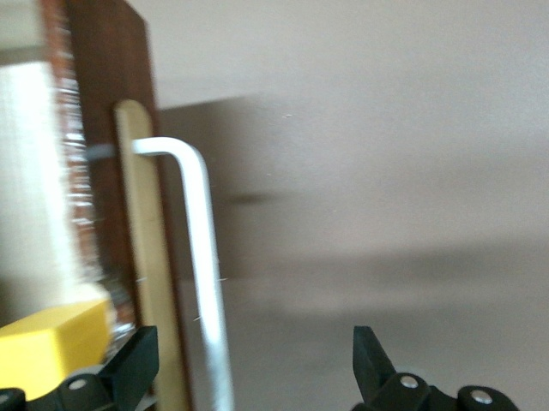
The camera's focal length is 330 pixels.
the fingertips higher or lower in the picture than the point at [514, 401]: Higher
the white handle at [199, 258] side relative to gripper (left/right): Left
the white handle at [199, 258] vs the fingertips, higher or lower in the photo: Higher
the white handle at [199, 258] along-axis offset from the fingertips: 14 mm
